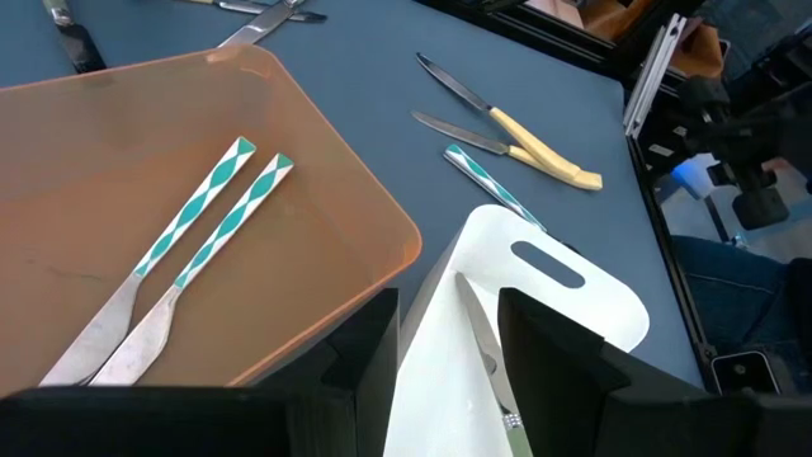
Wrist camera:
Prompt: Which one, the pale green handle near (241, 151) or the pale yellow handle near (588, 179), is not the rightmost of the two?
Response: the pale green handle

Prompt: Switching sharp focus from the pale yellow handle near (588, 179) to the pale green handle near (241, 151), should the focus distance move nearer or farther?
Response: nearer

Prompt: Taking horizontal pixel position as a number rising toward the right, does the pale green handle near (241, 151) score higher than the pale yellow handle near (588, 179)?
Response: no

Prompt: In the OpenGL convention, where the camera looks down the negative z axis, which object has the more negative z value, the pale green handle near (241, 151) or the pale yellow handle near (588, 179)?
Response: the pale yellow handle

